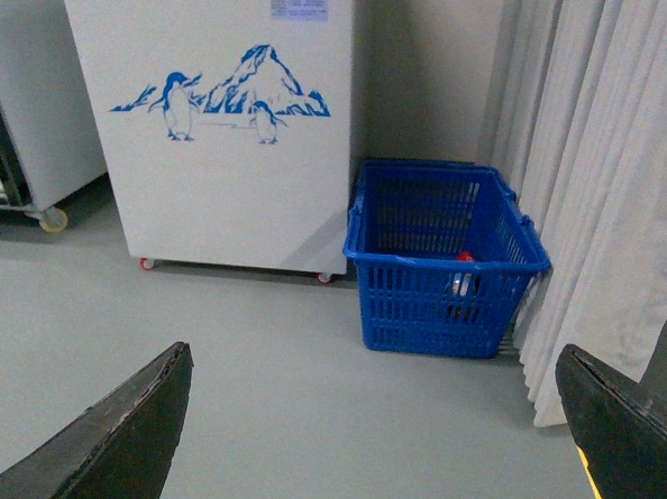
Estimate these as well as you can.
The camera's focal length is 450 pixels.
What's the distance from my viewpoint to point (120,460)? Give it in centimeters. 7.3 centimeters
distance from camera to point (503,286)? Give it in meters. 0.759 meters
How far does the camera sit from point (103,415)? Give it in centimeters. 7.5 centimeters
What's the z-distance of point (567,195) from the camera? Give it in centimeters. 65.9 centimeters
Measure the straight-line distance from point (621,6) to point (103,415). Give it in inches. 26.7 inches
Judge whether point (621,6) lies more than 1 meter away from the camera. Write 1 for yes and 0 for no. 0
